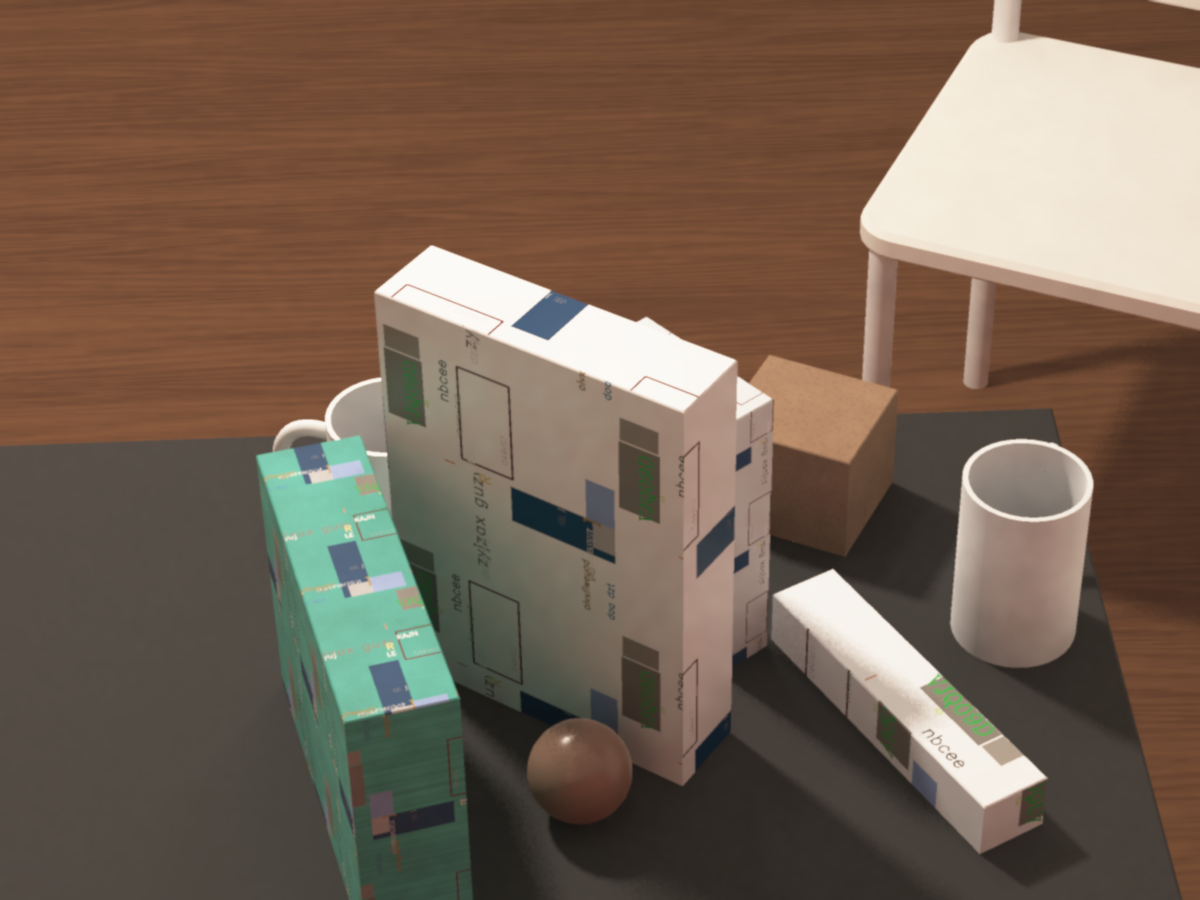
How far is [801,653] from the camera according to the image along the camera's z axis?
5.322ft

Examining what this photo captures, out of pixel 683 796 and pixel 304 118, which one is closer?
pixel 683 796

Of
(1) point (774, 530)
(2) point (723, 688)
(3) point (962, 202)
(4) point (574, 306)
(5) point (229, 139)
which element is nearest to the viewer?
(4) point (574, 306)

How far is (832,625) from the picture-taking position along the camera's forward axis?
160.7 centimetres

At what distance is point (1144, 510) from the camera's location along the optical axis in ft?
10.18

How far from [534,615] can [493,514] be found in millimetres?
66

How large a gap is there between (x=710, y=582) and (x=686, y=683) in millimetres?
59

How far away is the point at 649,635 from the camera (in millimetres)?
1505

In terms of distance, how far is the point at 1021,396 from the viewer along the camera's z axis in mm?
3266

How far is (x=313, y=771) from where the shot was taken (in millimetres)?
1552

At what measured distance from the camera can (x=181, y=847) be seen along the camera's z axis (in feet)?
5.02

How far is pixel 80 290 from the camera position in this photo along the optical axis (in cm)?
345.9

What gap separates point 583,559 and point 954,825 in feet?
0.82

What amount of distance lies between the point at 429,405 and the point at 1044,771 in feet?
1.30

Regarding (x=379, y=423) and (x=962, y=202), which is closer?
(x=379, y=423)

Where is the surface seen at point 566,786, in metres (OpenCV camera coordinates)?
(-0.018, 0.178, 1.503)

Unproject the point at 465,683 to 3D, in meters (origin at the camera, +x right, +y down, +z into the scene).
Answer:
(-0.077, 0.134, 1.622)

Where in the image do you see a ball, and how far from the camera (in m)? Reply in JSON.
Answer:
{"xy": [579, 771], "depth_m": 1.502}
